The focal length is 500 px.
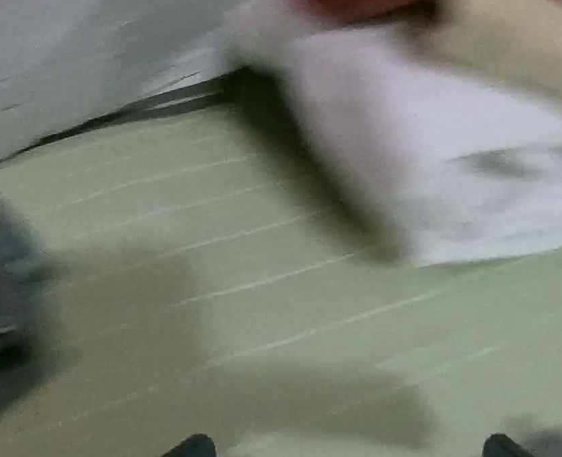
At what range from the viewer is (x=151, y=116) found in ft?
1.476

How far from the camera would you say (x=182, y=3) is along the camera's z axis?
0.397 meters

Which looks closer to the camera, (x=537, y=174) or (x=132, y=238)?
(x=537, y=174)

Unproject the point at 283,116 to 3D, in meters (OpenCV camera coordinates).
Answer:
(0.000, -0.097, 0.427)

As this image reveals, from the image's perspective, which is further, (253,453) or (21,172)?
(21,172)

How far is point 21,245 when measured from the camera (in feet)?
0.933

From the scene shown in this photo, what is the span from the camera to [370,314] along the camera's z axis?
0.239 meters

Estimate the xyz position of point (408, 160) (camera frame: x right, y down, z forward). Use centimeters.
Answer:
(5.0, -2.8, 19.4)

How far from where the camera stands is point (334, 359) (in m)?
0.216

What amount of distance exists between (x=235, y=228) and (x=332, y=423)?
0.479 ft

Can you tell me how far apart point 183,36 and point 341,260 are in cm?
26.7

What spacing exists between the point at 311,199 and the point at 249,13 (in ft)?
0.570

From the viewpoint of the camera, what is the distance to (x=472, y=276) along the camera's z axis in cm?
26.1

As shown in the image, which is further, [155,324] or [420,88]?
[155,324]

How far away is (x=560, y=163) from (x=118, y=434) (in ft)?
0.842

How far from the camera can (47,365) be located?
217mm

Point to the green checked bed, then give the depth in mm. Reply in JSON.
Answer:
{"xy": [477, 335], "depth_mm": 225}

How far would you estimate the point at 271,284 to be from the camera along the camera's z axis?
0.851 ft
